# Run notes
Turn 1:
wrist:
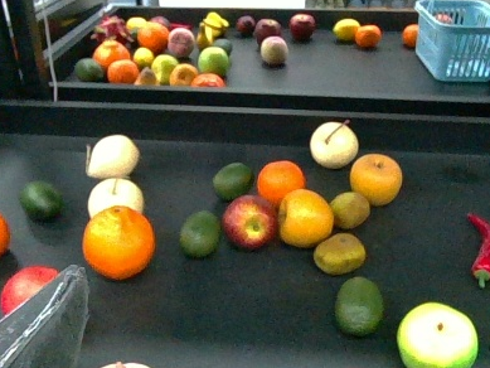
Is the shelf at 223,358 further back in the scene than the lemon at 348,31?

no

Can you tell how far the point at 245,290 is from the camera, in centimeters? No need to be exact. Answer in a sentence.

It's about 68cm away.

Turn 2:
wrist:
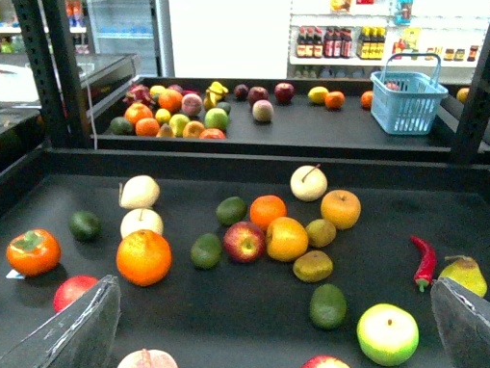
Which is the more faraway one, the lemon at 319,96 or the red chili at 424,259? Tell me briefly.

Looks like the lemon.

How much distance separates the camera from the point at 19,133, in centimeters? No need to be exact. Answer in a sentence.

It's about 106cm away.

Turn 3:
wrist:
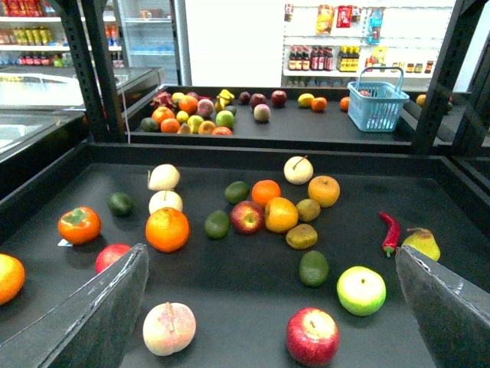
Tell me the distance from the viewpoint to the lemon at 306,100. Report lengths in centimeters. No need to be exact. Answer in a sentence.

I'd say 165cm.

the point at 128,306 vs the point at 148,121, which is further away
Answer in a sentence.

It would be the point at 148,121.

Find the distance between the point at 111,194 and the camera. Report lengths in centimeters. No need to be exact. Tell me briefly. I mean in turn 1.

Somewhere near 77cm.

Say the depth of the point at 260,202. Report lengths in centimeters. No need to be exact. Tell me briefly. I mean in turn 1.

76cm, roughly.

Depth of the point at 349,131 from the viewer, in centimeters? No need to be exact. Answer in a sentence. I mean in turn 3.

It's 136cm away.

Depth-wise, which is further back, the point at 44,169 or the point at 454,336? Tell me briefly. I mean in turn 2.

The point at 44,169, by depth.

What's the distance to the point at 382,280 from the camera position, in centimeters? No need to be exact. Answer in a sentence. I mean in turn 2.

I'd say 70cm.

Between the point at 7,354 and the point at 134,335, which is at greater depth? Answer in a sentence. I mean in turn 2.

The point at 134,335 is further.

